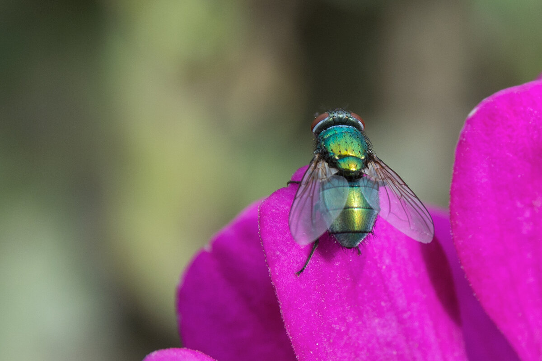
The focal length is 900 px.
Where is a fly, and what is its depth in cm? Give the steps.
Pixel: (352, 190)
Endpoints: (311, 127), (422, 242)
Apparent size = √((422 - 311)² + (242 - 127)²) = 160 px
Real size ≈ 1.0 cm
Depth = focal length × real size / apparent size = 900 × 1.0 / 160 = 5.6 cm
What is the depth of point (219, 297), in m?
0.062
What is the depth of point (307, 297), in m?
0.053
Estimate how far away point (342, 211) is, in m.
0.056
